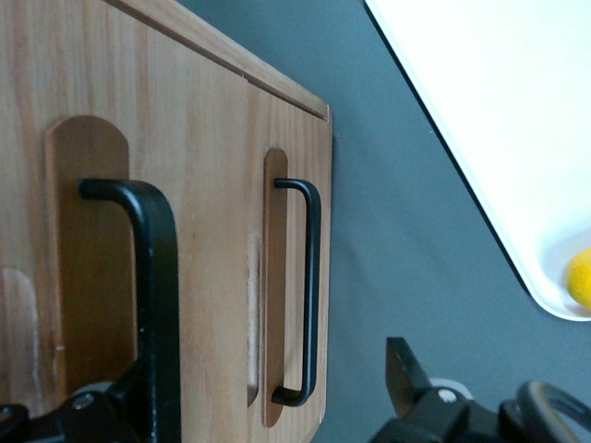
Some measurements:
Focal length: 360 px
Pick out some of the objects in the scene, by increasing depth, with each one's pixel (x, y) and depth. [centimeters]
- wooden cabinet: [198, 115], 18.7 cm
- white tray: [506, 84], 30.2 cm

